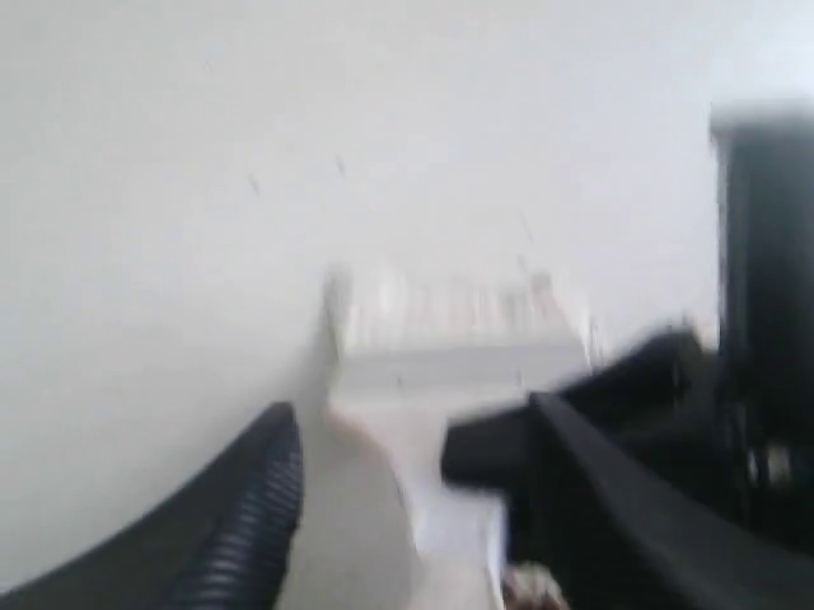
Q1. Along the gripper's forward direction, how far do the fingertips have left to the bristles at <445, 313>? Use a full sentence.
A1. The gripper's remaining advance to be level with the bristles at <445, 313> is 14.4 cm.

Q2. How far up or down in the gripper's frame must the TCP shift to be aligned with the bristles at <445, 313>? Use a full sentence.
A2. In gripper coordinates, the vertical correction needed to align with the bristles at <445, 313> is 3.7 cm down.

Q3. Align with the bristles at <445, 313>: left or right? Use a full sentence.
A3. To grasp the bristles at <445, 313>, the jaws have to slide right.

